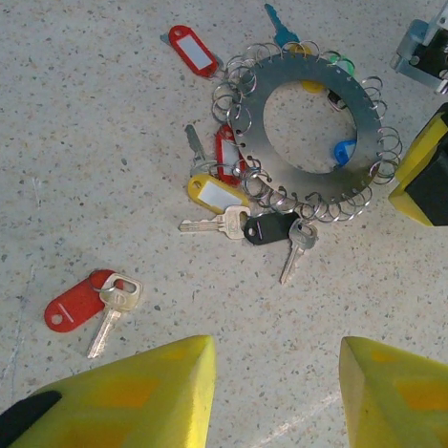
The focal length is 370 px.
From the camera's view, to sweep the red tag at pixel 79,304 away from the gripper, do you sweep to the right?
Answer:
No
In a y-up frame laid over the photo, is the y component of the offset vector from the red tag at pixel 79,304 toward the yellow-tagged key at pixel 207,190 positive or negative?
Answer:
Positive
A pointer held at the red tag at pixel 79,304 should indicate the yellow-tagged key at pixel 207,190. Which way in the image does it aim horizontally, right or left?
Answer:
Right
If you spun the picture half a turn, which of the yellow-tagged key at pixel 207,190 or the red-tagged key at pixel 202,63 would sit lower in the frame?
Answer:
The red-tagged key
If the image were rotated 180 degrees, which side of the teal key at pixel 284,36 would the yellow-tagged key at pixel 207,190 be on, left or right?
Answer:
Right
